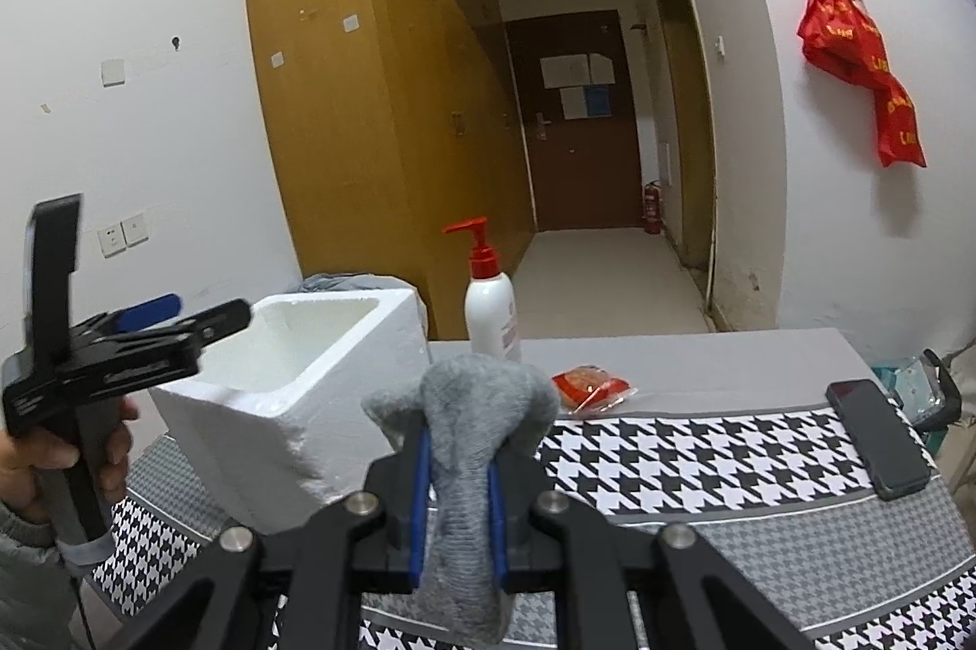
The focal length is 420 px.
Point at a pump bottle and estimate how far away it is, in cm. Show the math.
Pixel: (489, 309)
Endpoints: (464, 296), (512, 285)
Apparent size = sqrt((512 - 464)^2 + (296 - 285)^2) = 49 px
True size: about 4.6 cm
Distance = focal length * true size / apparent size = 420 * 4.6 / 49 = 39.4 cm
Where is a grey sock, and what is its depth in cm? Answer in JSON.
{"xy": [465, 465], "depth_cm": 9.5}
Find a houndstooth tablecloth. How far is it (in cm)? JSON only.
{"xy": [692, 465], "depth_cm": 30.0}
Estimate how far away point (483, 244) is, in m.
0.370
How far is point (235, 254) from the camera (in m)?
1.382
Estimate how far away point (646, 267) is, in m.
2.676
